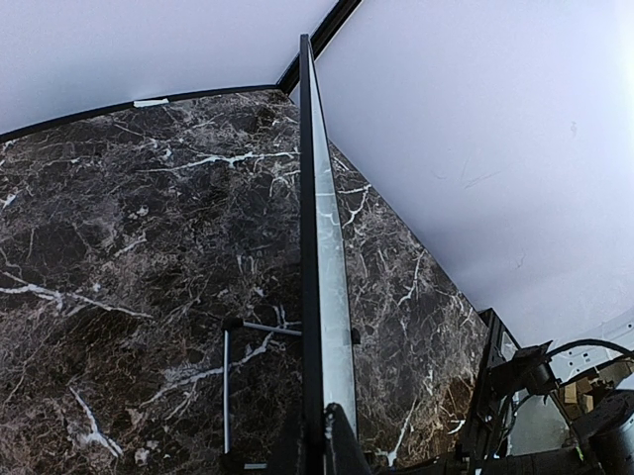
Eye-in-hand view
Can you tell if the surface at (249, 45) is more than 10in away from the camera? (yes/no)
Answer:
Yes
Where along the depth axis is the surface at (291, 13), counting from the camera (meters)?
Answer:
0.551m
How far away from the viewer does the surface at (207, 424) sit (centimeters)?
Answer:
27.1cm
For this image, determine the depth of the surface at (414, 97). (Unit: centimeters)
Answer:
64.0cm
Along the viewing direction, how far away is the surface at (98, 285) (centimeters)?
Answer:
28.2cm
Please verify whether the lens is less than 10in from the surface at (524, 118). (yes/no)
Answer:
No
